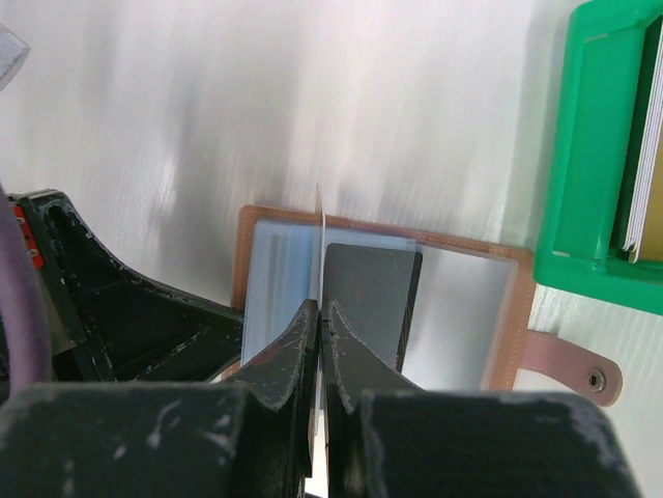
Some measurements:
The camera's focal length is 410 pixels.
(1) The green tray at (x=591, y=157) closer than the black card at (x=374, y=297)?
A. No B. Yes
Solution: B
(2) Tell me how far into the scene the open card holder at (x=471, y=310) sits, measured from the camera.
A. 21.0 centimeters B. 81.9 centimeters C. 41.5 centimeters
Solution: A
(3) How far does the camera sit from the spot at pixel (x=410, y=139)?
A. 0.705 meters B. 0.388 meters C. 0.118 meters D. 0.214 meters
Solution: D
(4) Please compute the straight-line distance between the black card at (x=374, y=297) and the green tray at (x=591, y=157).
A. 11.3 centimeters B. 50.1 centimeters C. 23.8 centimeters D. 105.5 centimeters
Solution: A
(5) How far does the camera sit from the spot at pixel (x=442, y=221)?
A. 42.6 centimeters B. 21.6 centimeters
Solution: B
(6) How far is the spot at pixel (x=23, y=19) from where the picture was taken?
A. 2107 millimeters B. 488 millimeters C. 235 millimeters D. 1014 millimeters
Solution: C
